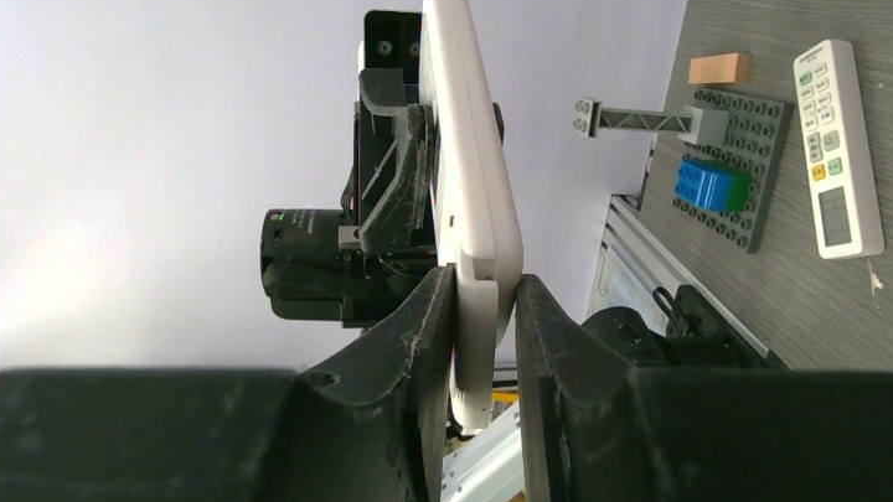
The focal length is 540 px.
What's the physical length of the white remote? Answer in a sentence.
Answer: I'd guess 0.149 m.
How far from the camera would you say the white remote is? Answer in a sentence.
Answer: It's roughly 0.346 m from the lens.
